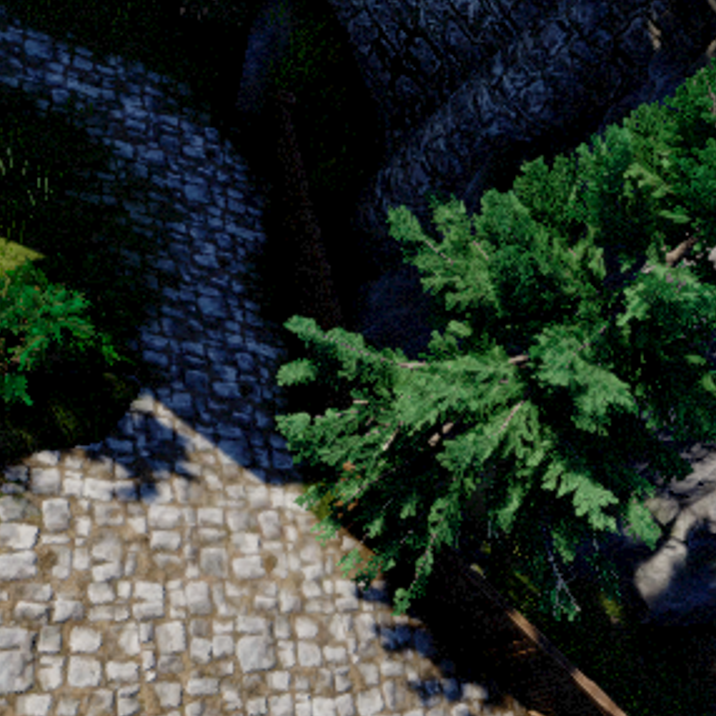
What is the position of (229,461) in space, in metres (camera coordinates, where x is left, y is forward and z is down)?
(1.76, 11.48, 1.45)

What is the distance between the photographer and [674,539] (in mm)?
14890

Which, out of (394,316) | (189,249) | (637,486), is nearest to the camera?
(637,486)

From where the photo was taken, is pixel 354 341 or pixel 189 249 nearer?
pixel 354 341

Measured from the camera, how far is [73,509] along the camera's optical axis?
385 inches

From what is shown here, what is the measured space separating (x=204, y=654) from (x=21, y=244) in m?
6.58

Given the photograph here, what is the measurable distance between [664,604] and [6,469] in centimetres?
1221

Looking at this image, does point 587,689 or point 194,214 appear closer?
point 587,689

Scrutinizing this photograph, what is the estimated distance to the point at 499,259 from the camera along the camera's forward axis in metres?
8.25

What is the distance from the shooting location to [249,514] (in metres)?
11.1

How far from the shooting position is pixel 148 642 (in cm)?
946

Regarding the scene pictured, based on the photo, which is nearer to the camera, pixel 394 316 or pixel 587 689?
pixel 587 689

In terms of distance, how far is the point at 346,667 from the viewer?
422 inches

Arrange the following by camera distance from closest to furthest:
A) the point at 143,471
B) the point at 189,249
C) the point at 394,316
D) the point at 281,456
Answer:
the point at 143,471, the point at 281,456, the point at 189,249, the point at 394,316

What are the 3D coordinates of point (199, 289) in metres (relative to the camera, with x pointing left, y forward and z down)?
(2.56, 13.48, -1.15)

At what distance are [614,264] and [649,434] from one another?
4.10m

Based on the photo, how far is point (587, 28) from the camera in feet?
42.3

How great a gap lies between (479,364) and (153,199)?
25.4ft

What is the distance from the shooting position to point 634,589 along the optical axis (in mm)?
15611

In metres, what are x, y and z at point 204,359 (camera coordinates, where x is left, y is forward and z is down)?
(2.28, 12.42, 0.01)

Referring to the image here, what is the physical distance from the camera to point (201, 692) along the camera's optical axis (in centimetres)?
950

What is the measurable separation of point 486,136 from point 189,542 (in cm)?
866

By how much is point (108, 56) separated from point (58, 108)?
188cm
